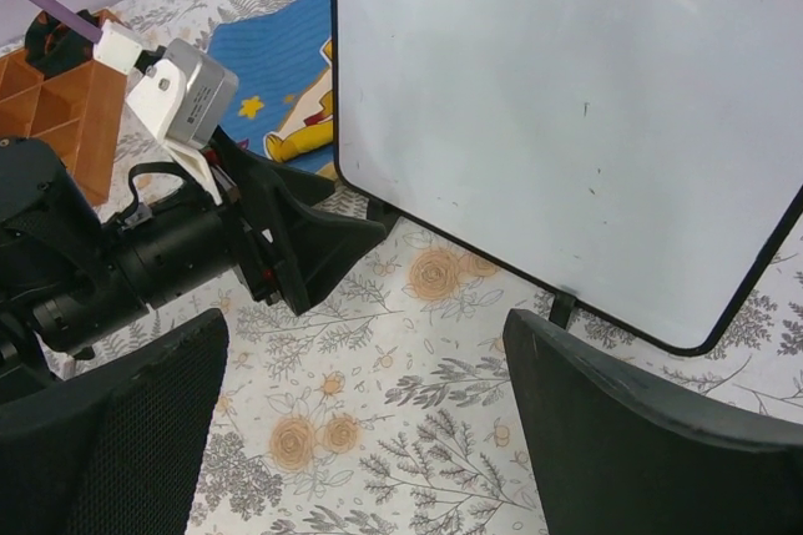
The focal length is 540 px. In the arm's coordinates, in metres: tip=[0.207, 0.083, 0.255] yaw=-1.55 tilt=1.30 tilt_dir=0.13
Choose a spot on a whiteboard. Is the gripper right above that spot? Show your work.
Whiteboard: pixel (597, 96)
Where the gripper would land: (510, 417)
Error right in the picture ~ 0.081 m
Error up in the picture ~ 0.142 m
Picture right, in the arm's axes = (cos(yaw), sin(yaw)) = (cos(-1.55), sin(-1.55)) = (0.021, -1.000)
Picture up, in the arm's axes = (-sin(yaw), cos(yaw)) = (1.000, 0.021)
Move = error right * picture right + error up * picture up = 0.081 * (0.021, -1.000) + 0.142 * (1.000, 0.021) = (0.144, -0.078) m
New position = tip + move = (0.207, 0.083) + (0.144, -0.078) = (0.351, 0.005) m
Length of the move = sqrt(0.144**2 + (-0.078)**2) = 0.164 m
Lined up (within 0.02 m)? 0.164 >= 0.02, so no
